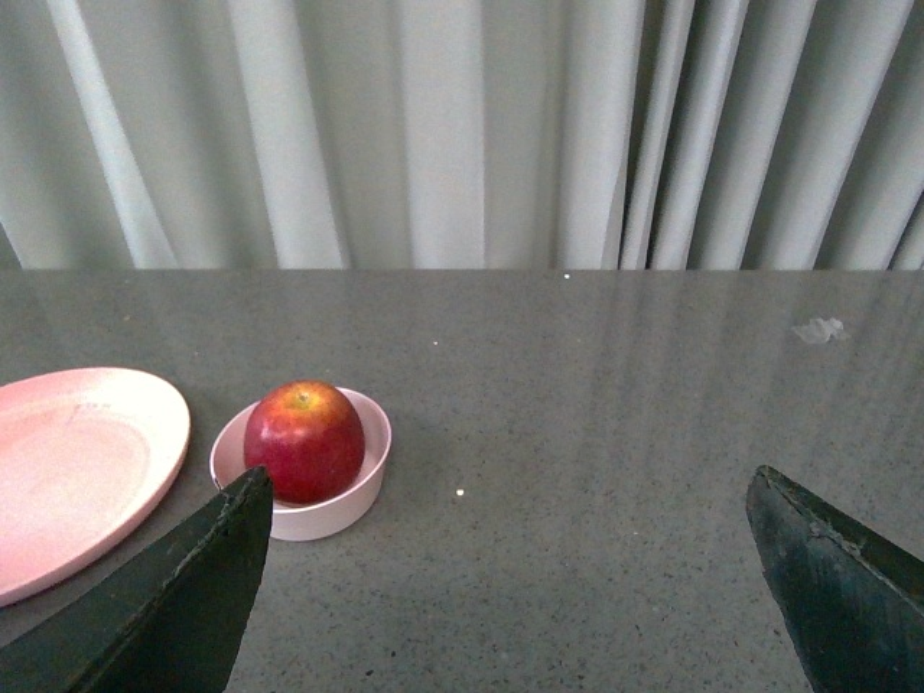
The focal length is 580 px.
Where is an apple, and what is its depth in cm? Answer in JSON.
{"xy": [303, 432], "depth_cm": 34.9}
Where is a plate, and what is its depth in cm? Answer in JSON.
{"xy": [94, 439], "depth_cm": 44.9}
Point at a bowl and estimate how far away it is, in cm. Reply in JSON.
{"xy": [296, 523], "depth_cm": 35.2}
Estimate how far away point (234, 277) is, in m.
0.70
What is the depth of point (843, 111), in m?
0.59
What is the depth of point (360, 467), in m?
0.39
